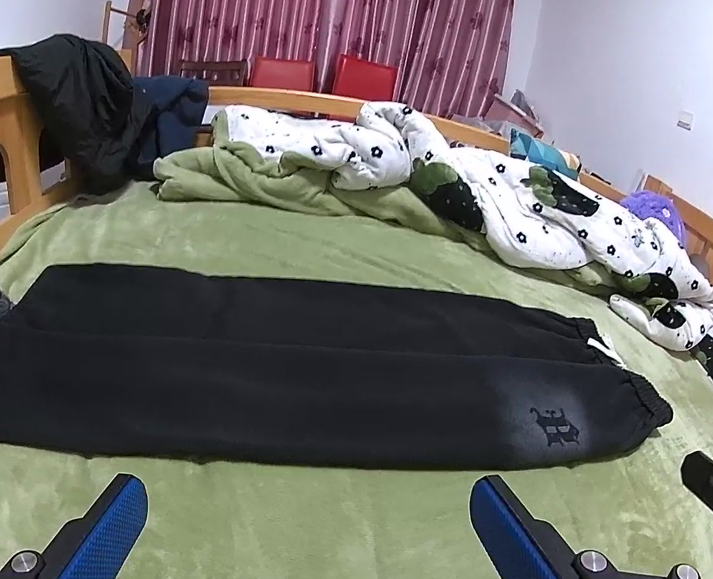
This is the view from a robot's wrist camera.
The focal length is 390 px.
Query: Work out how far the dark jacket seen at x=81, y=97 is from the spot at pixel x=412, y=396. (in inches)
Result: Around 33.4 in
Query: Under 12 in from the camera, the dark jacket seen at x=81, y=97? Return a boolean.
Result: False
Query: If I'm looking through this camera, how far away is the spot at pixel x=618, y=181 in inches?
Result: Around 61.6 in
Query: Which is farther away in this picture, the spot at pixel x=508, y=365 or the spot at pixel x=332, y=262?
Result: The spot at pixel x=332, y=262
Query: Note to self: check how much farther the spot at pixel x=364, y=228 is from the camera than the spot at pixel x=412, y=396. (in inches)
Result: Around 17.6 in
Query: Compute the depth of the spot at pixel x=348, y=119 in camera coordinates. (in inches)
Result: Around 43.3 in
